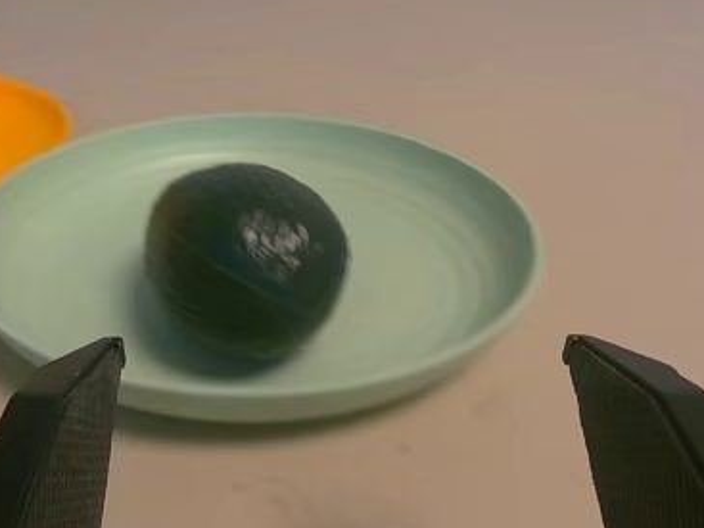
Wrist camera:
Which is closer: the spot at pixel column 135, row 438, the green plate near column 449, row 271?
spot at pixel column 135, row 438

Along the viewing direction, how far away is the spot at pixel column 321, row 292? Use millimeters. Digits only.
198

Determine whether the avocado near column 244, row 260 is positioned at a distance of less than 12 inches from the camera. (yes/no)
yes

